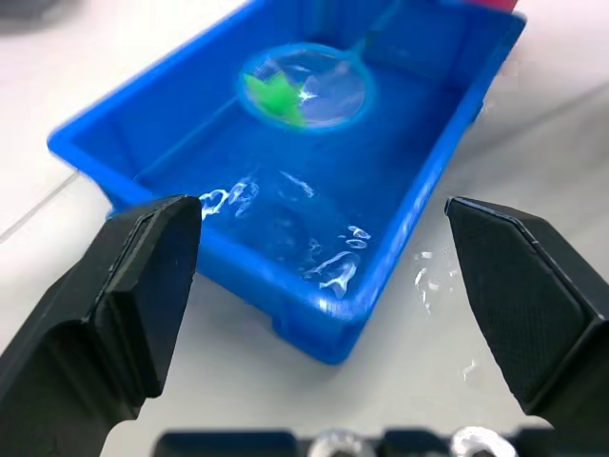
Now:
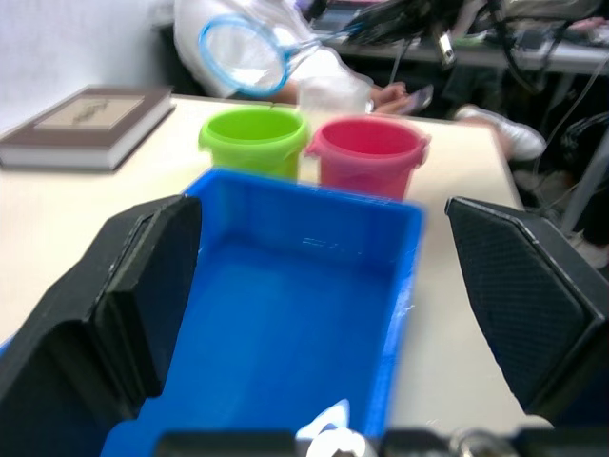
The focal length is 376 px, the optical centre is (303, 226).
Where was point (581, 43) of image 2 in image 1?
out of view
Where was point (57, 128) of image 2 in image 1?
out of view
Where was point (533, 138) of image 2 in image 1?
out of view
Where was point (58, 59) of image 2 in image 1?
out of view
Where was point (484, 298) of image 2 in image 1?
on the gripper
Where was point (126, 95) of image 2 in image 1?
out of view
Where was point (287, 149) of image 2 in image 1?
out of view
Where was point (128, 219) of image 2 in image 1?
on the gripper
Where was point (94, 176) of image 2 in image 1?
out of view
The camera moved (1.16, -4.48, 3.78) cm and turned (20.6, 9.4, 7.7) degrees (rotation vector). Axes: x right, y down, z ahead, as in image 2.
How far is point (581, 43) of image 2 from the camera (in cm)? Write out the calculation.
Same point in image 1: out of view, so can't triangulate
Depth by eye ≈ 108.4 cm
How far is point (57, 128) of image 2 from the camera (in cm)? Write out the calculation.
Same point in image 1: out of view, so can't triangulate
Depth by eye ≈ 55.8 cm
